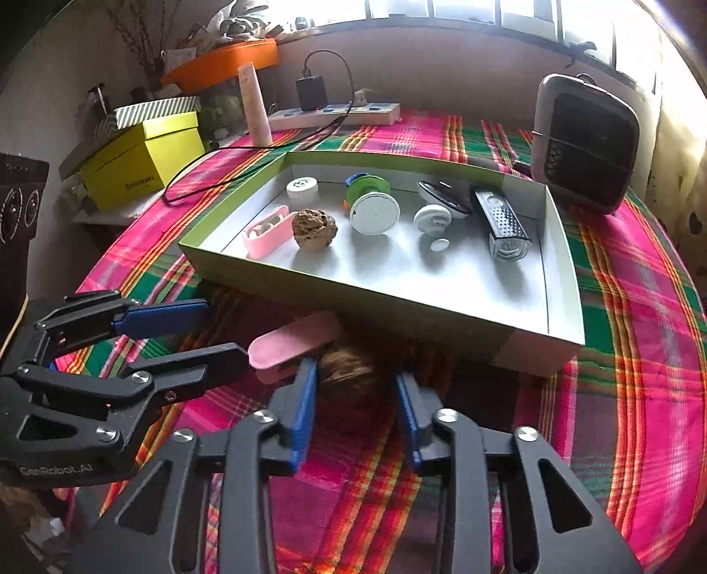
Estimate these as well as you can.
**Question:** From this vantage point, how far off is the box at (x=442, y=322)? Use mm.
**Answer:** 110 mm.

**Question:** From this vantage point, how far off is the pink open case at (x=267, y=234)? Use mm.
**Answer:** 178 mm.

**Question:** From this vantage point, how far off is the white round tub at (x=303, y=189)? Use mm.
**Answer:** 209 mm.

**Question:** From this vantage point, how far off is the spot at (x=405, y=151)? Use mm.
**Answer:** 281 mm.

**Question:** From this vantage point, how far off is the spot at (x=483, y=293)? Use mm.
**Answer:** 147 mm.

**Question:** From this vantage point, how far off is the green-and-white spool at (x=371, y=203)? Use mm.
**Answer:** 168 mm.

